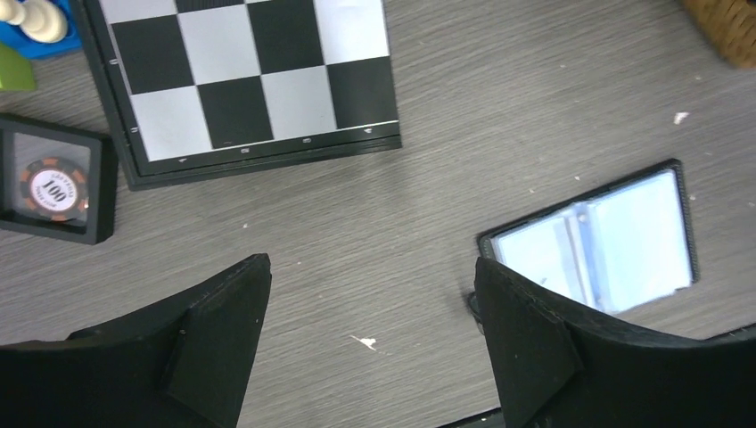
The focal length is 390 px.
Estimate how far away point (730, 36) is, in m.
0.246
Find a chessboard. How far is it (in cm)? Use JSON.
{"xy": [245, 84], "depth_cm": 21.0}
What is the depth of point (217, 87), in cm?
21.0
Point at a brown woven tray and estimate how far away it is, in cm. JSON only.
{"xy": [733, 35], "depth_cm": 24.5}
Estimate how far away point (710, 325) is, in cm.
32.0
